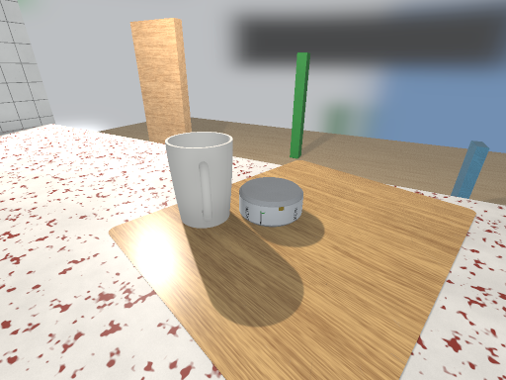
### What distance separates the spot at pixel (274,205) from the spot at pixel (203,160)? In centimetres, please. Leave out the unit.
9.7

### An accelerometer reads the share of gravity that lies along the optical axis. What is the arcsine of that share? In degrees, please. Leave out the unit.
25

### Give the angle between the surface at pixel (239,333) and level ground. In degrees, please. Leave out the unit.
0

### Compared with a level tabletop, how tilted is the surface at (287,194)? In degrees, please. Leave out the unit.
1

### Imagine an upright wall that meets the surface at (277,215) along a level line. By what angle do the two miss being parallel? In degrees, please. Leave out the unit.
0

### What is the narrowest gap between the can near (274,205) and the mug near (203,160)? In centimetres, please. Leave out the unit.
1.0

